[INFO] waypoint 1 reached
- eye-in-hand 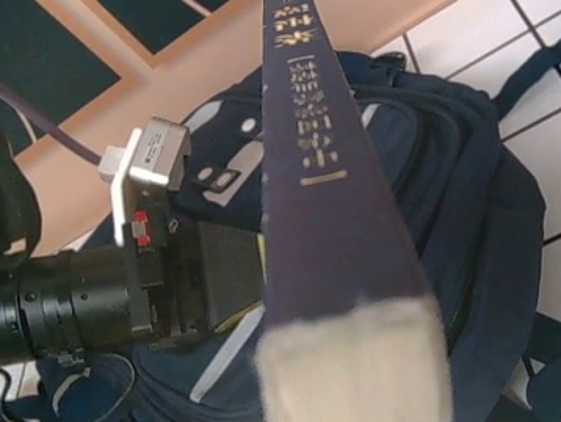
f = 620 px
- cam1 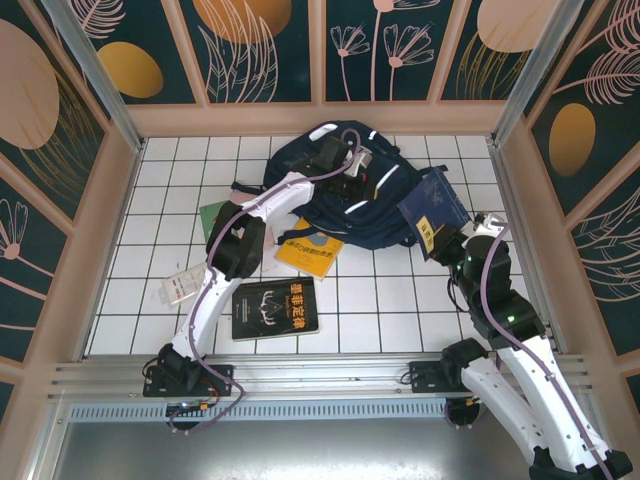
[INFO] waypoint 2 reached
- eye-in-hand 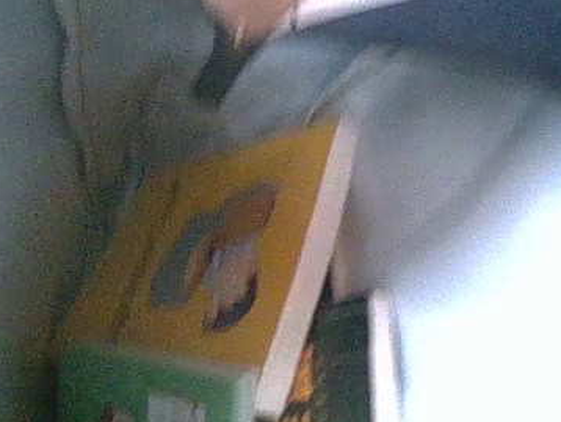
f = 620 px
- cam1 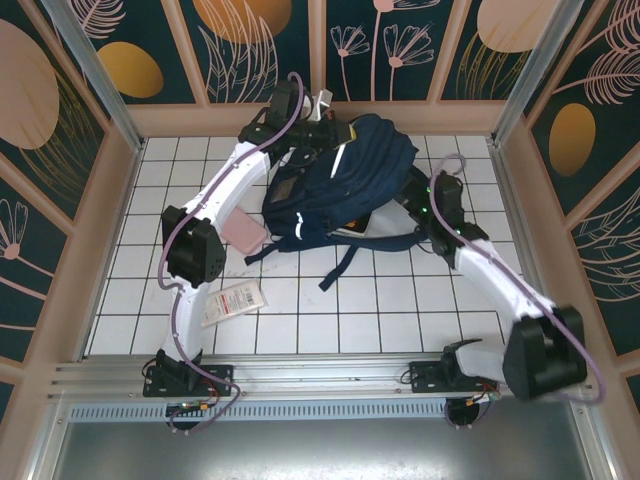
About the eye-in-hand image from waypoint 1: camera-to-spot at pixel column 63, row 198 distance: 75.9 centimeters
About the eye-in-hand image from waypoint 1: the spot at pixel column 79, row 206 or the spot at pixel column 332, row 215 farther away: the spot at pixel column 79, row 206
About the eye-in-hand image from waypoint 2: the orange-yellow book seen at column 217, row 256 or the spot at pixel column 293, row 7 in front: the orange-yellow book seen at column 217, row 256
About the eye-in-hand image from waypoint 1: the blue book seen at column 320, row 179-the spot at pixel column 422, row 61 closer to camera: the blue book seen at column 320, row 179
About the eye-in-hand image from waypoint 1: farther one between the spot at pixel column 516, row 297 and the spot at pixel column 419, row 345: the spot at pixel column 516, row 297
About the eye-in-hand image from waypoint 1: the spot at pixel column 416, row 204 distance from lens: 34.2 centimeters
